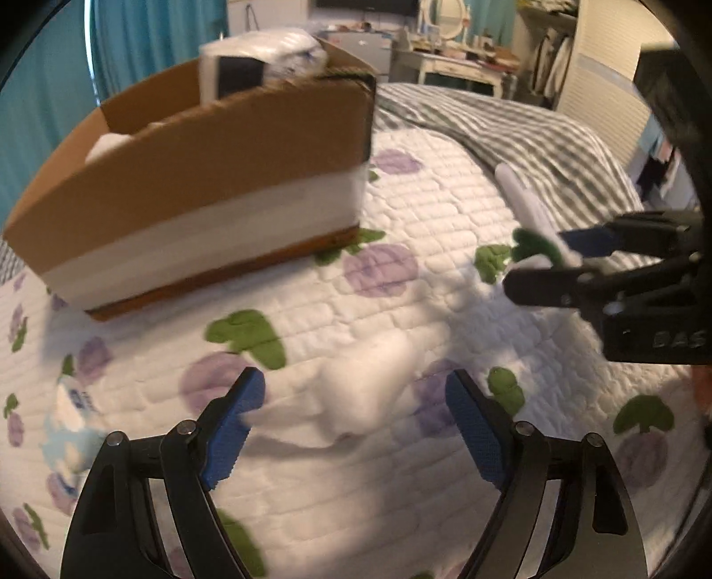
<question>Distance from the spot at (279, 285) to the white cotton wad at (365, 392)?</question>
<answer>About 8.8 cm.</answer>
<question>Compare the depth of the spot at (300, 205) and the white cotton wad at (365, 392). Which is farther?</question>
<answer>The spot at (300, 205).</answer>
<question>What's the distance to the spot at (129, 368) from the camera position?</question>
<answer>About 12.7 cm.</answer>
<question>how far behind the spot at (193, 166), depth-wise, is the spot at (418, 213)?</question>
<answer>About 11.5 cm.</answer>
